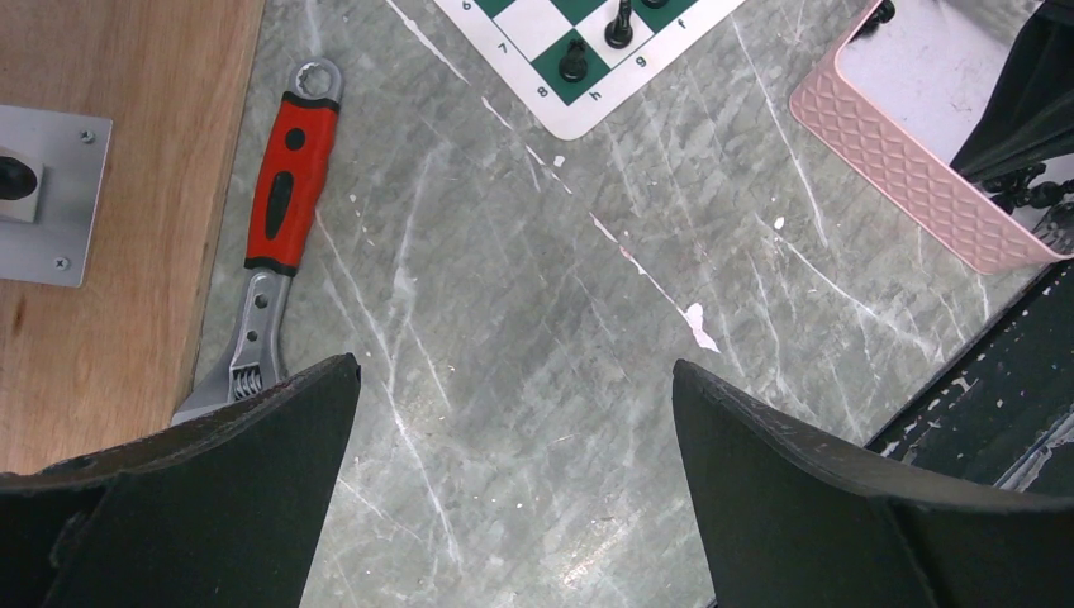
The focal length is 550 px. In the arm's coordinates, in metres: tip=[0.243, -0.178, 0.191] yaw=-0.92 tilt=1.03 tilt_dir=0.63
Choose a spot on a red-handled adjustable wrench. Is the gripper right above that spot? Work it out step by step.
Red-handled adjustable wrench: at (247, 370)
Spot straight below the gripper: (515, 378)
Gap right in the image ≈ -0.154 m
Gap up in the image ≈ 0.002 m
Image right, in the arm's axes = (cos(yaw), sin(yaw)) = (cos(-0.92), sin(-0.92)) = (0.606, -0.796)
Image up, in the arm's axes = (-sin(yaw), cos(yaw)) = (0.796, 0.606)
Move = gap right × image right + gap up × image up = -0.154 × (0.606, -0.796) + 0.002 × (0.796, 0.606) = (-0.092, 0.124) m
Goal = tip + move = (0.243, -0.178) + (-0.092, 0.124) = (0.151, -0.054) m
Distance to move = √((-0.092)² + 0.124²) = 0.154 m
Lined up (within 0.02 m)? 0.154 ≥ 0.02, so no
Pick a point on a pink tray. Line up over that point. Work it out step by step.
Pink tray: at (989, 241)
Spot straight below the gripper: (515, 378)
Gap right in the image ≈ 0.273 m
Gap up in the image ≈ 0.081 m
Image right, in the arm's axes = (cos(yaw), sin(yaw)) = (cos(-0.92), sin(-0.92)) = (0.606, -0.796)
Image up, in the arm's axes = (-sin(yaw), cos(yaw)) = (0.796, 0.606)
Move = gap right × image right + gap up × image up = 0.273 × (0.606, -0.796) + 0.081 × (0.796, 0.606) = (0.230, -0.168) m
Goal = tip + move = (0.243, -0.178) + (0.230, -0.168) = (0.473, -0.346) m
Distance to move = √(0.230² + (-0.168)²) = 0.285 m
Lined up before moving (within 0.02 m)? 0.285 ≥ 0.02, so no
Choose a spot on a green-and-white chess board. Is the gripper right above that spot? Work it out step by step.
Green-and-white chess board: at (519, 31)
Spot straight below the gripper: (515, 378)
Gap right in the image ≈ -0.002 m
Gap up in the image ≈ 0.217 m
Image right, in the arm's axes = (cos(yaw), sin(yaw)) = (cos(-0.92), sin(-0.92)) = (0.606, -0.796)
Image up, in the arm's axes = (-sin(yaw), cos(yaw)) = (0.796, 0.606)
Move = gap right × image right + gap up × image up = -0.002 × (0.606, -0.796) + 0.217 × (0.796, 0.606) = (0.172, 0.133) m
Goal = tip + move = (0.243, -0.178) + (0.172, 0.133) = (0.415, -0.045) m
Distance to move = √(0.172² + 0.133²) = 0.217 m
Lined up (within 0.02 m)? 0.217 ≥ 0.02, so no
